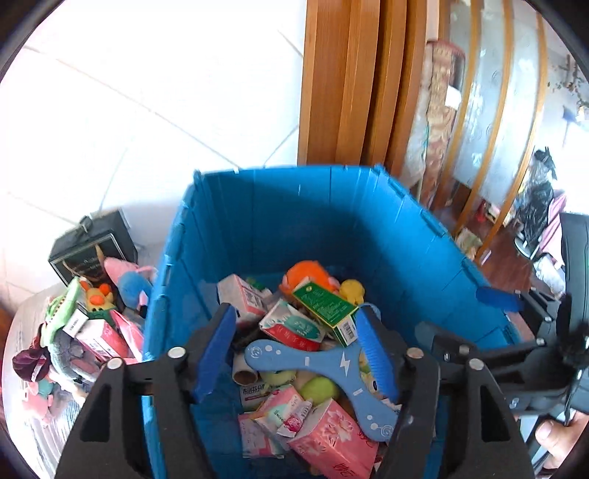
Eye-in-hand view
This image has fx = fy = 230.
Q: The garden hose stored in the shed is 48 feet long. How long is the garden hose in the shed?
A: The garden hose is 48 feet long.
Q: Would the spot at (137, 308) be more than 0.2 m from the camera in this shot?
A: yes
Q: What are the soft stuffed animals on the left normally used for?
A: They are normally used for children to play with and cuddle.
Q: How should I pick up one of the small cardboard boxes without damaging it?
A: Grip its sides gently, without squeezing.
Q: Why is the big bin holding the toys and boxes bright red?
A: It's blue, not red.
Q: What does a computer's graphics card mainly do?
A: It mainly processes and renders the images shown on the screen.
